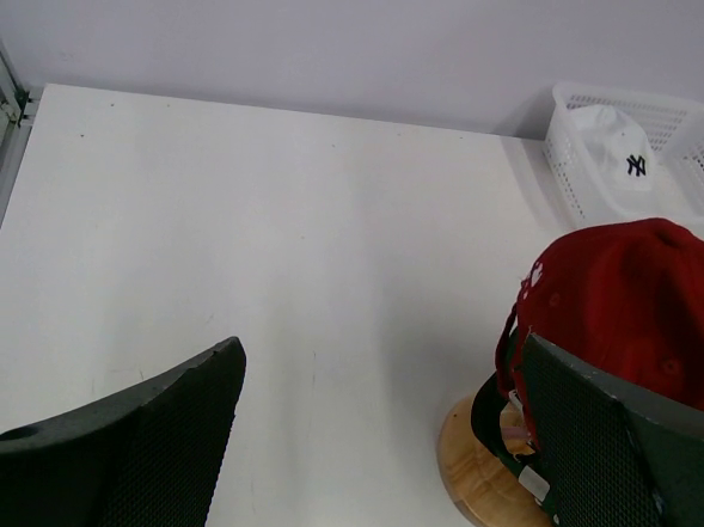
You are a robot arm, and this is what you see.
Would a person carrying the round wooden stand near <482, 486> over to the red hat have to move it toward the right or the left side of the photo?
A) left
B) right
B
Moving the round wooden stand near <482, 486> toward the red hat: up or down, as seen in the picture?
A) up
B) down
A
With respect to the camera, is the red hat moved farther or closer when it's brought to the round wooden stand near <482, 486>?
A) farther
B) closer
A
